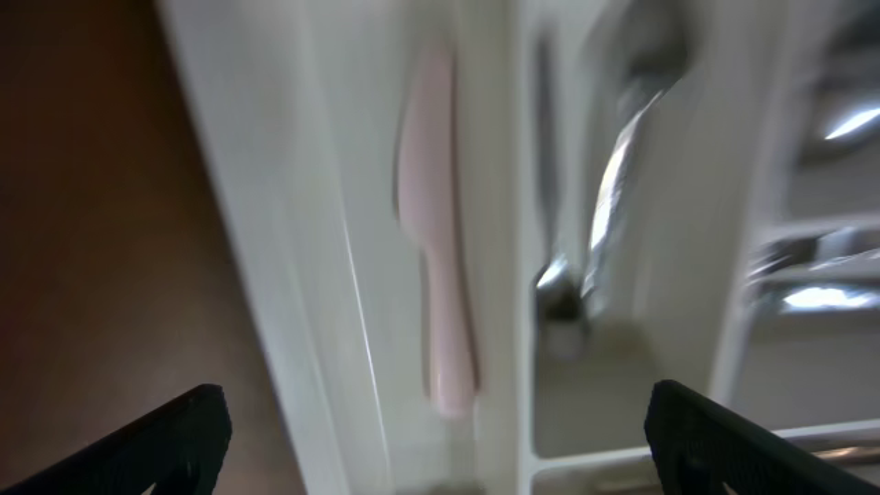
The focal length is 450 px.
**Question:** How far forward is the metal spoon at pixel (652,40), measured from the fingertips along where the gripper points?
**Answer:** About 10.1 cm.

**Question:** what's the side-to-side gap from the fingers to the metal spoon at pixel (652,40)
**Answer:** Right 7.5 cm.

**Question:** How far vertically does the metal spoon at pixel (652,40) sit from the gripper's forward line, in the gripper's own frame?
**Answer:** Up 6.9 cm.

